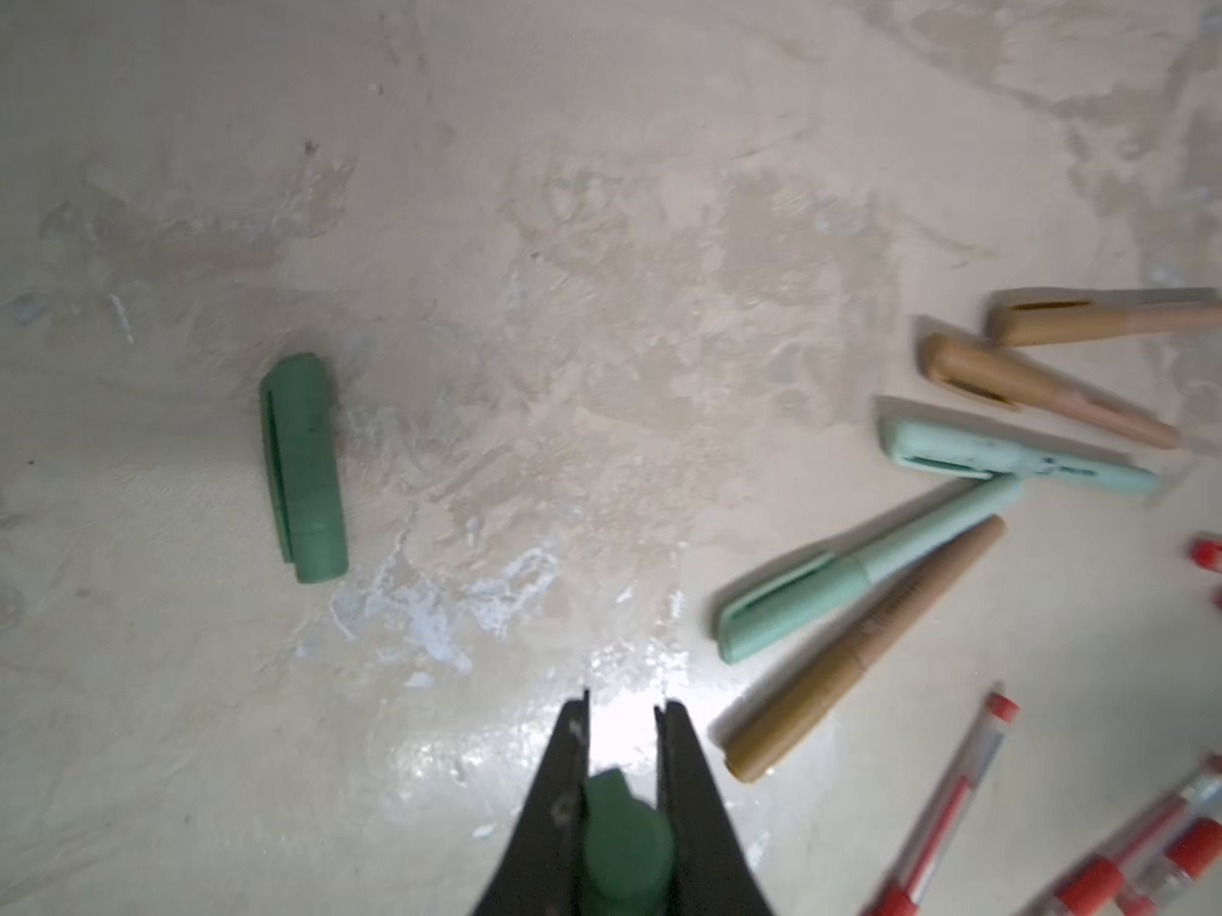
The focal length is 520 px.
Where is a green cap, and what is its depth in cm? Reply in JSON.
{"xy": [297, 383], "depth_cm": 13.8}
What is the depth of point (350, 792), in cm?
15.9
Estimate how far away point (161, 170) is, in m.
0.136
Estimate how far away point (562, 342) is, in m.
0.165
